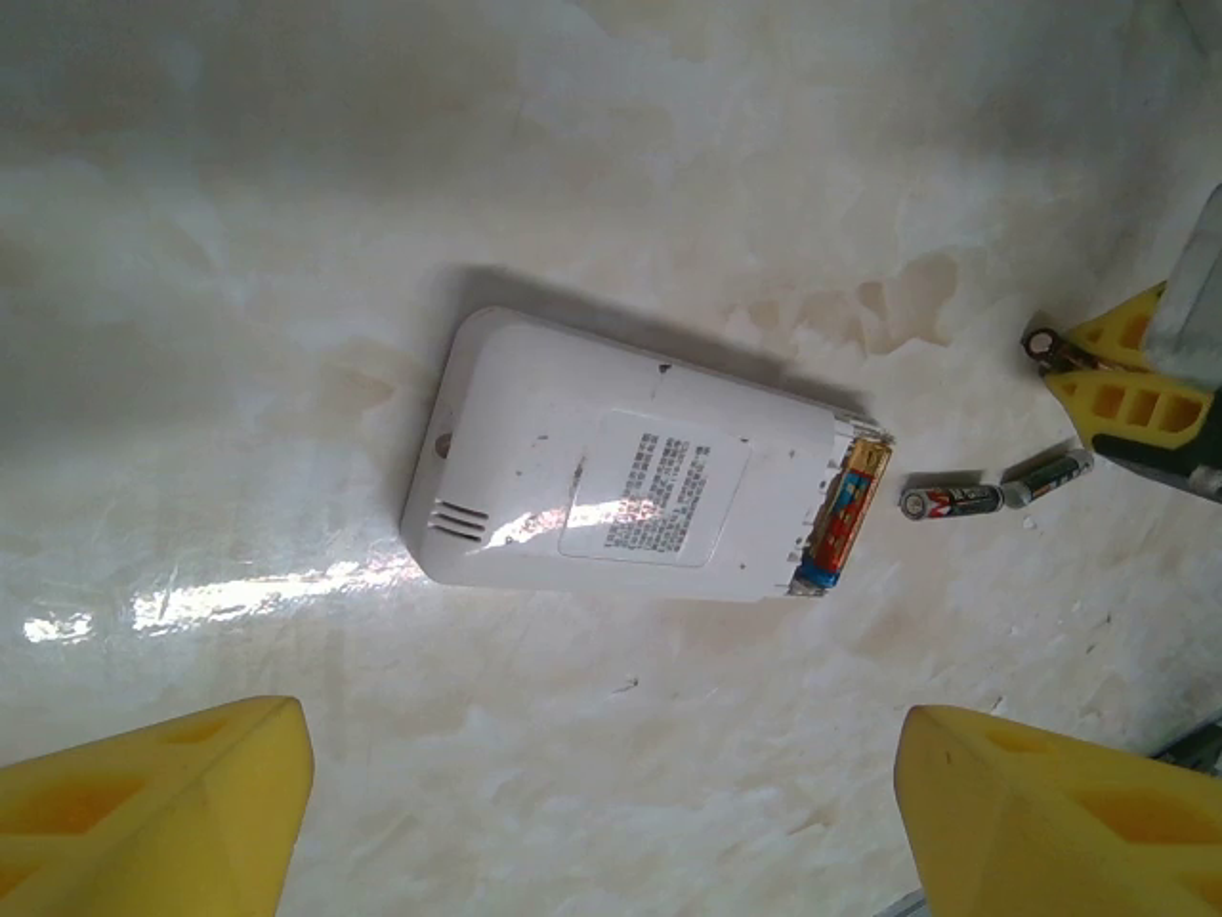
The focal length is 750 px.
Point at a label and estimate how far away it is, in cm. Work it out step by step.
Pixel: (659, 478)
Edges: (635, 561), (677, 422)
Span in pixels = √((677 - 635)² + (561 - 422)²) = 145 px
Actual span ≈ 3.1 cm
Depth = focal length × actual span / span in pixels = 750 × 3.1 / 145 = 16.0 cm
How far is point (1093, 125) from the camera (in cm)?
21.8
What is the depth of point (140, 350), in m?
0.117
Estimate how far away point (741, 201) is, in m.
0.165
